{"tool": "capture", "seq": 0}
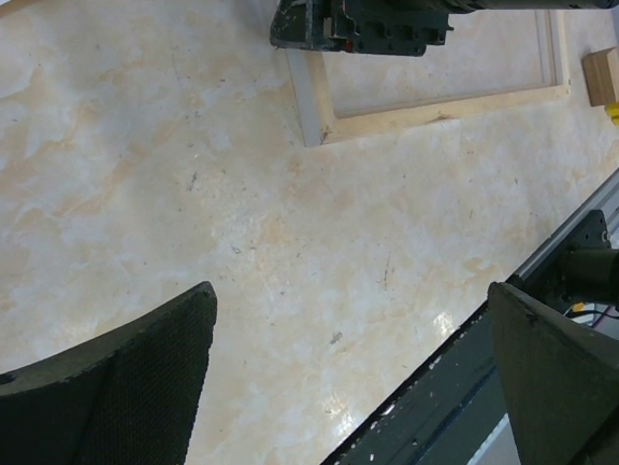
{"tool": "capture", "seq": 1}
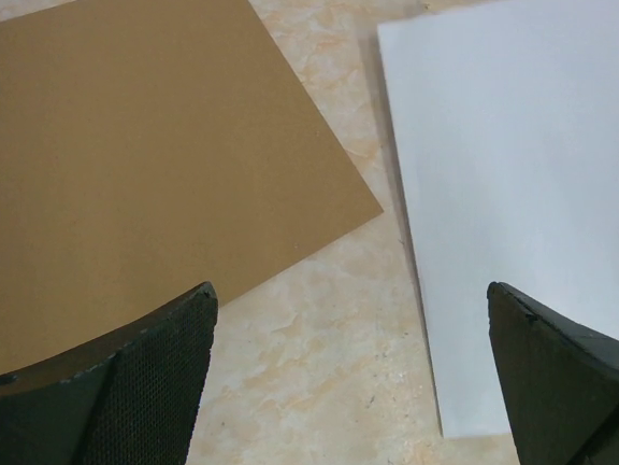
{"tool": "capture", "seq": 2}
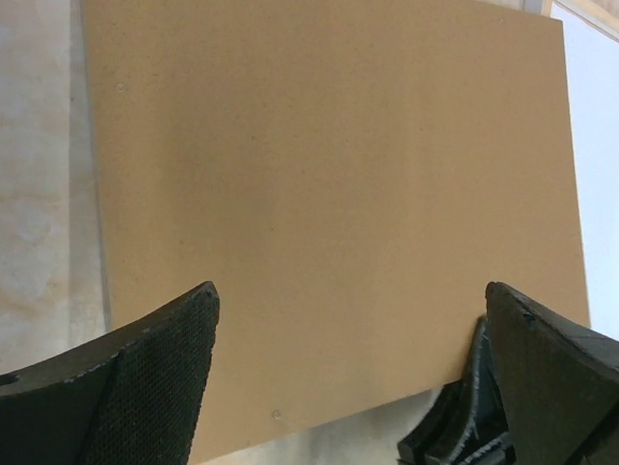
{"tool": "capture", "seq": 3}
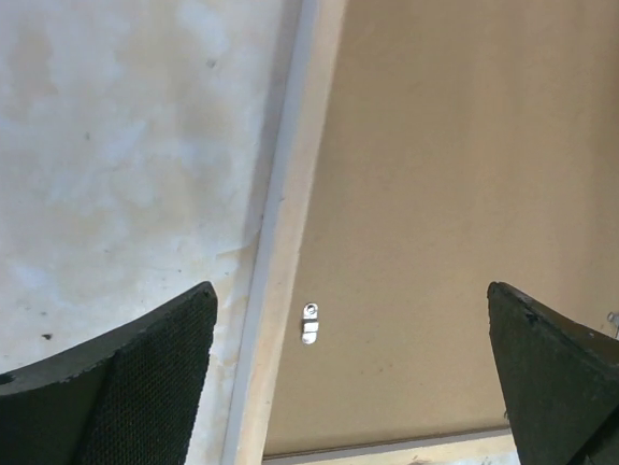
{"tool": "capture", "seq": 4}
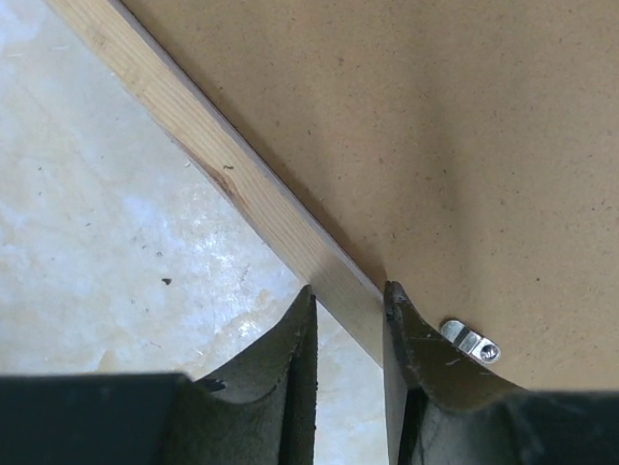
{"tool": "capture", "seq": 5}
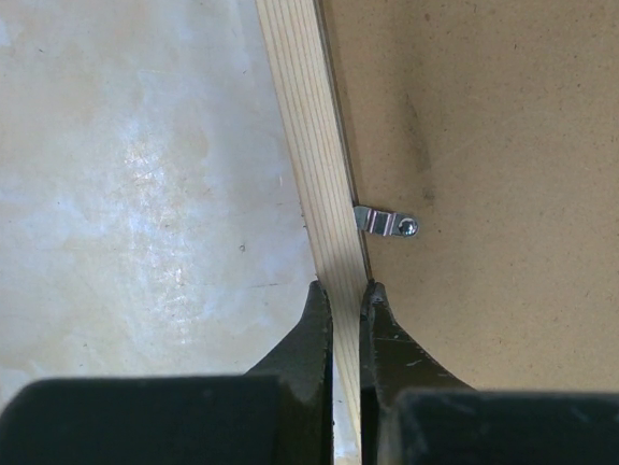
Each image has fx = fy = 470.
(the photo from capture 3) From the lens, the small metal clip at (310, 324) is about 26.7 centimeters away.
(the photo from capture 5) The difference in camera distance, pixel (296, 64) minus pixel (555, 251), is -2.0 centimeters.
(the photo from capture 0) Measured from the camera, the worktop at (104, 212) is 26.7 centimeters away.
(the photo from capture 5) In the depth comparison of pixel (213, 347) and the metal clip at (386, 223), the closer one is the metal clip at (386, 223).
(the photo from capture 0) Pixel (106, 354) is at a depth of 9.1 centimeters.
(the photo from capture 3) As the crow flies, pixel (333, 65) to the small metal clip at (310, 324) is 14.2 centimeters.
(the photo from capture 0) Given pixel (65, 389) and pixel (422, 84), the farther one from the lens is pixel (422, 84).
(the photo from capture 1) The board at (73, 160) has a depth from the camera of 39.9 centimeters.
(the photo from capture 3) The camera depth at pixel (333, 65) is 24.1 centimeters.
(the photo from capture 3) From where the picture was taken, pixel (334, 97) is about 24.5 centimeters away.
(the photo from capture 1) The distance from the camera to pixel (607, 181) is 39.6 centimeters.
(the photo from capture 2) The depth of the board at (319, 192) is 30.6 centimeters.
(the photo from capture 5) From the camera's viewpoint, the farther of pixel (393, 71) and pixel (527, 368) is pixel (527, 368).
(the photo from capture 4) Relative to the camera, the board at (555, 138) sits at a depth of 14.0 centimeters.
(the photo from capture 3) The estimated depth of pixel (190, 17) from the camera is 21.3 centimeters.
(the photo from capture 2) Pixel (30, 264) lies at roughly 26.1 centimeters from the camera.
